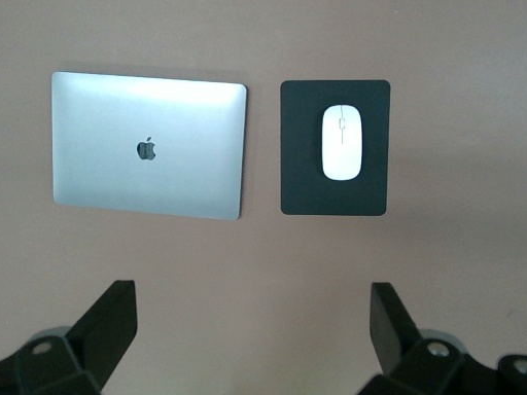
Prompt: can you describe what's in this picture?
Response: a top-down view of a closed silver laptop and a white mouse on a dark pad, with two black gripper fingers at the bottom of the frame.

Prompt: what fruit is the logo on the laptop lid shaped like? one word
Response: apple

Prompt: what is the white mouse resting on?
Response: the white mouse is on a dark rectangular pad.

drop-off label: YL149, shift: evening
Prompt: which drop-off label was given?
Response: it's YL149

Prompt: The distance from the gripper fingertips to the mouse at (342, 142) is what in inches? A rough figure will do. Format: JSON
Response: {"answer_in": 17}

